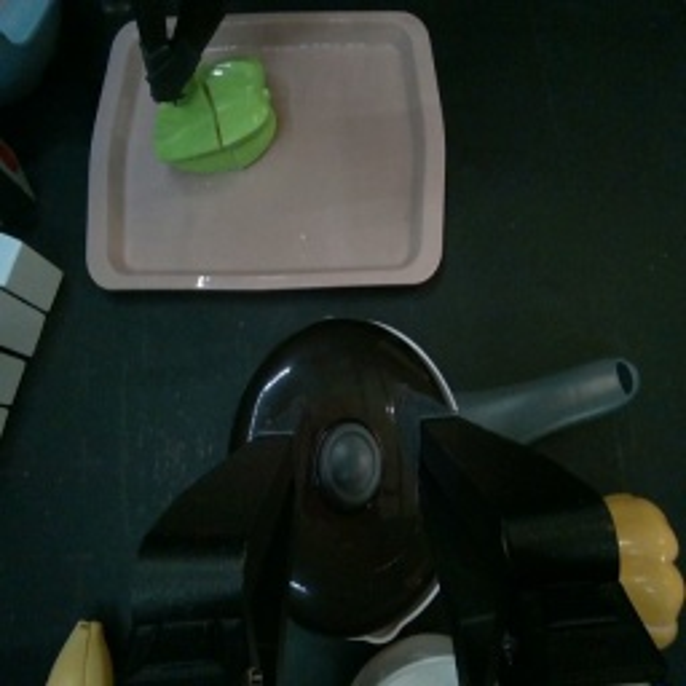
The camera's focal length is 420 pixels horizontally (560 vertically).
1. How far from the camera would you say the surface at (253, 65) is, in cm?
Roughly 24.9cm.
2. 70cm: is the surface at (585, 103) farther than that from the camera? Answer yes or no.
No.
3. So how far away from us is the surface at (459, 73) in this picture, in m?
Roughly 0.283m.
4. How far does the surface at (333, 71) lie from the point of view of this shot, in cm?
Roughly 28.2cm.
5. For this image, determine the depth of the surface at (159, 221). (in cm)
Roughly 26.5cm.
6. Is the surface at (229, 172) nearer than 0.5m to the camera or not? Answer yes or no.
Yes.
